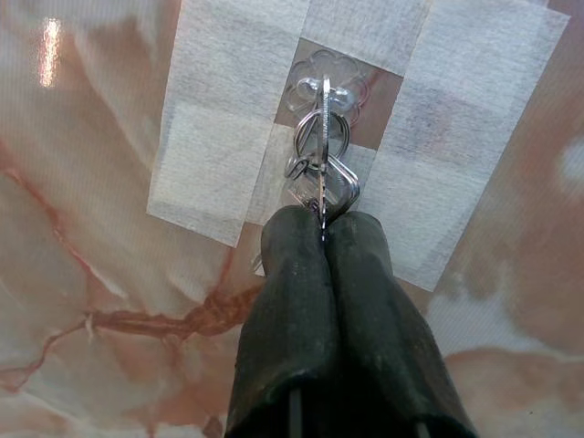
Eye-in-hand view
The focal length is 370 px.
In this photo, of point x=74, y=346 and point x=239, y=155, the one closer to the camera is point x=239, y=155.
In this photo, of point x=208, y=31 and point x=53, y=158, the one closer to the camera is point x=208, y=31.
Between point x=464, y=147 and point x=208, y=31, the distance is 7.7cm.
